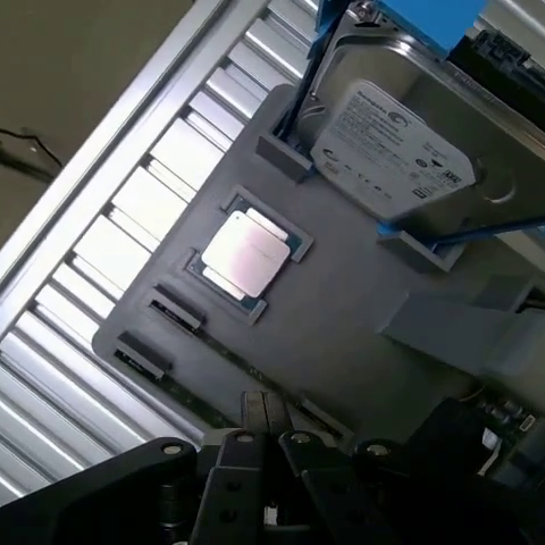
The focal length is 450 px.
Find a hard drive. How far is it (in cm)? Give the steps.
Position in the image: (399, 136)
Edges: (319, 72), (526, 220)
Apparent size = √((526 - 319)² + (220 - 72)²) = 254 px
Physical size ≈ 9.6 cm
Distance = focal length × physical size / apparent size = 450 × 9.6 / 254 = 17.0 cm
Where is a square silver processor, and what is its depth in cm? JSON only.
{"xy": [245, 253], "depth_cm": 26.3}
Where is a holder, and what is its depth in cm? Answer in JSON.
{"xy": [341, 329], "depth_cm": 27.7}
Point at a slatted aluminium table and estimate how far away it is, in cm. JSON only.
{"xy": [102, 260], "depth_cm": 28.6}
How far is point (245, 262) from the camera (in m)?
0.26
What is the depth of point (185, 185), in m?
0.29
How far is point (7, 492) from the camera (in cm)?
29.1
